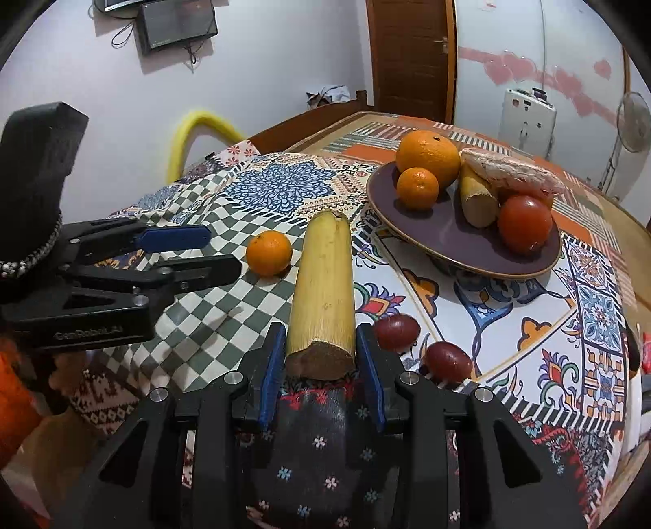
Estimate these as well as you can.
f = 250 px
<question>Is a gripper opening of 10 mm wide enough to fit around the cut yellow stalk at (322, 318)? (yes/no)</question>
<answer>no</answer>
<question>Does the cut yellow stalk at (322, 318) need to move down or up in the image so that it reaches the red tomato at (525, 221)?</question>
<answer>up</answer>
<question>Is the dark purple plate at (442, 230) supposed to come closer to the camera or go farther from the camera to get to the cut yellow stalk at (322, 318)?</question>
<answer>closer</answer>
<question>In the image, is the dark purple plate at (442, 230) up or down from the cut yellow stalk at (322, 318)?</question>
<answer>up</answer>
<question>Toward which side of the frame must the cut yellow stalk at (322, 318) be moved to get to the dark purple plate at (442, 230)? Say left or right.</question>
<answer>right</answer>
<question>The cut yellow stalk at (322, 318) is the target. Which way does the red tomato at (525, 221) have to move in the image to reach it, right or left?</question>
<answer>left</answer>
